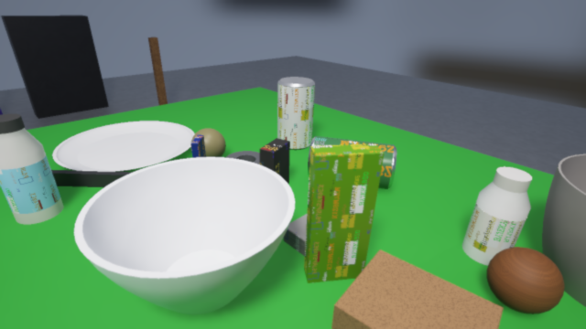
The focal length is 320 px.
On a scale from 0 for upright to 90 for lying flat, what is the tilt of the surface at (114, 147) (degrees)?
90°.
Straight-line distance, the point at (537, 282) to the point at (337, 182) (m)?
0.183m.
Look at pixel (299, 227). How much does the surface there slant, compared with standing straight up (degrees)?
90°.
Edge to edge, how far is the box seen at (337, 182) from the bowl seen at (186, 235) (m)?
0.014m.
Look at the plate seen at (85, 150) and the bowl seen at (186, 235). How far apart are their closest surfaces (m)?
0.176m.
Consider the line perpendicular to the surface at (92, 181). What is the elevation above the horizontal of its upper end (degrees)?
0°.
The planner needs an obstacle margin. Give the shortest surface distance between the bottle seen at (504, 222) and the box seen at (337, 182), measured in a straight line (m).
0.127m.
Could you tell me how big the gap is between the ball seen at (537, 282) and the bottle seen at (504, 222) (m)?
0.018m.
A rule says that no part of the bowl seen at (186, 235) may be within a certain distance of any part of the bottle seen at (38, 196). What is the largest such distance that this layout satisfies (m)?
0.144m.
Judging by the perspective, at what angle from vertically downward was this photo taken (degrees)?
63°.
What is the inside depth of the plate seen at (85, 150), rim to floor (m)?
0.013m.
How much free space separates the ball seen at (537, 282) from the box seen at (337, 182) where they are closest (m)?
0.110m.
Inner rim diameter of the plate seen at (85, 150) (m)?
0.215m.
